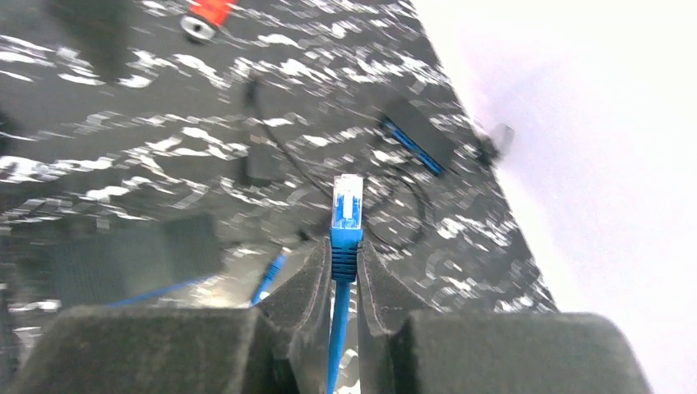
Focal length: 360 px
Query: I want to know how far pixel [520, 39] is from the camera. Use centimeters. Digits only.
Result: 61.4
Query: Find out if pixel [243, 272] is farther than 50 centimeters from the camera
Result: Nope
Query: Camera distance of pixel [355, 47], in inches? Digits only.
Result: 24.7
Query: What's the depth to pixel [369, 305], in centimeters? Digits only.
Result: 8.0
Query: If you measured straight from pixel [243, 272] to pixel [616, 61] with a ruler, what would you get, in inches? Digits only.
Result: 23.1
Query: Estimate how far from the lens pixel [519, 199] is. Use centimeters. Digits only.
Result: 67.3
